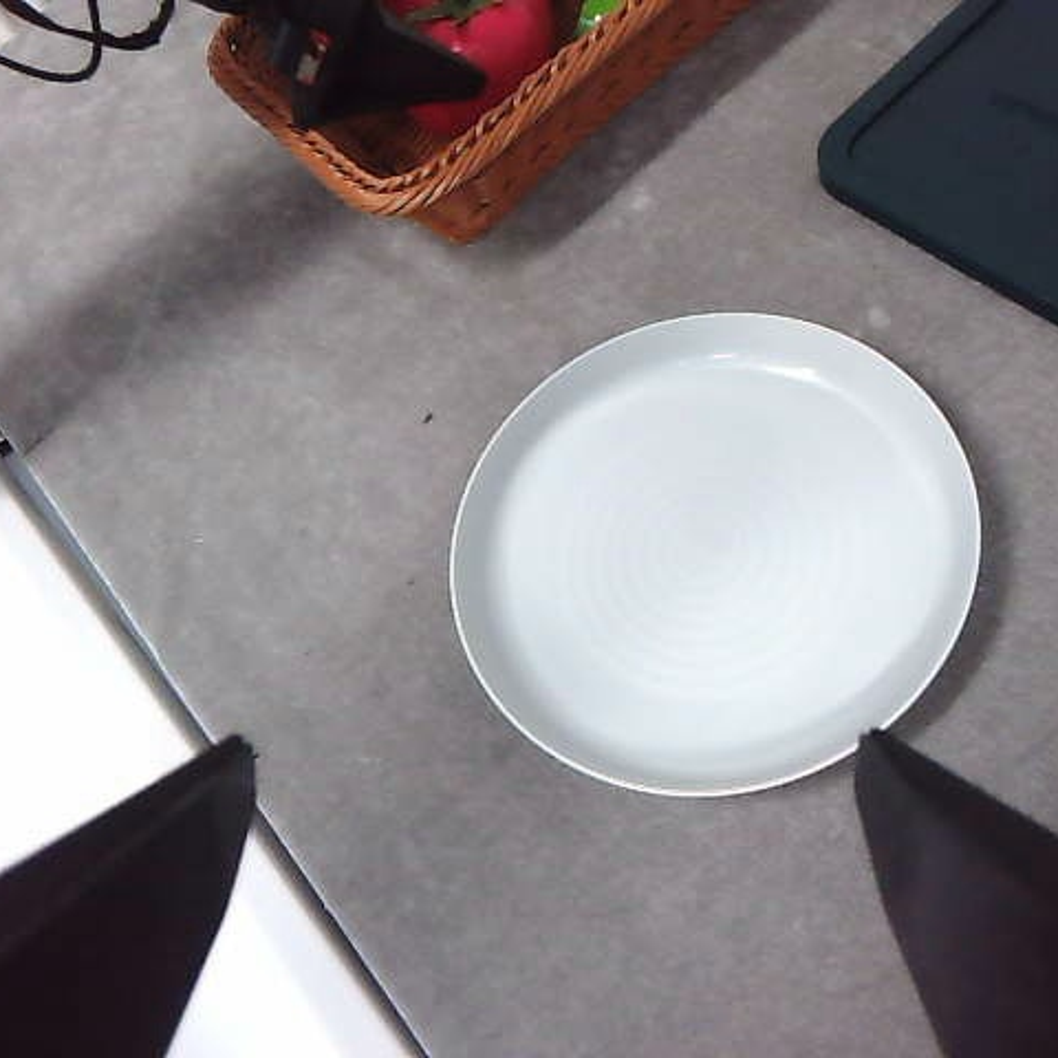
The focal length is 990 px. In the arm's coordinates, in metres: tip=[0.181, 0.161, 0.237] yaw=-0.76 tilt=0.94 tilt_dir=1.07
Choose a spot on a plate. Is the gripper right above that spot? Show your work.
Plate: pixel (717, 541)
Where the gripper would land: (782, 970)
Gap right in the image ≈ -0.007 m
Gap up in the image ≈ 0.141 m
Image right, in the arm's axes = (cos(yaw), sin(yaw)) = (cos(-0.76), sin(-0.76)) = (0.725, -0.689)
Image up, in the arm's axes = (-sin(yaw), cos(yaw)) = (0.689, 0.725)
Move = gap right * image right + gap up * image up = -0.007 * (0.725, -0.689) + 0.141 * (0.689, 0.725) = (0.092, 0.107) m
New position = tip + move = (0.181, 0.161) + (0.092, 0.107) = (0.273, 0.268) m
Distance to move = sqrt(0.092^2 + 0.107^2) = 0.141 m
Lined up (within 0.02 m)? 0.141 >= 0.02, so no
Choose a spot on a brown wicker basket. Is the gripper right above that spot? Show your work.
Brown wicker basket: pixel (486, 177)
Where the gripper would land: (782, 970)
Gap right in the image ≈ -0.087 m
Gap up in the image ≈ 0.309 m
Image right, in the arm's axes = (cos(yaw), sin(yaw)) = (cos(-0.76), sin(-0.76)) = (0.725, -0.689)
Image up, in the arm's axes = (-sin(yaw), cos(yaw)) = (0.689, 0.725)
Move = gap right * image right + gap up * image up = -0.087 * (0.725, -0.689) + 0.309 * (0.689, 0.725) = (0.150, 0.284) m
New position = tip + move = (0.181, 0.161) + (0.150, 0.284) = (0.331, 0.445) m
Distance to move = sqrt(0.150^2 + 0.284^2) = 0.321 m
Lined up (within 0.02 m)? 0.321 >= 0.02, so no
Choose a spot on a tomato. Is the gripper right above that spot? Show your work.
Tomato: pixel (501, 34)
Where the gripper would land: (782, 970)
Gap right in the image ≈ -0.073 m
Gap up in the image ≈ 0.367 m
Image right, in the arm's axes = (cos(yaw), sin(yaw)) = (cos(-0.76), sin(-0.76)) = (0.725, -0.689)
Image up, in the arm's axes = (-sin(yaw), cos(yaw)) = (0.689, 0.725)
Move = gap right * image right + gap up * image up = -0.073 * (0.725, -0.689) + 0.367 * (0.689, 0.725) = (0.200, 0.316) m
New position = tip + move = (0.181, 0.161) + (0.200, 0.316) = (0.381, 0.477) m
Distance to move = sqrt(0.200^2 + 0.316^2) = 0.374 m
Lined up (within 0.02 m)? 0.374 >= 0.02, so no
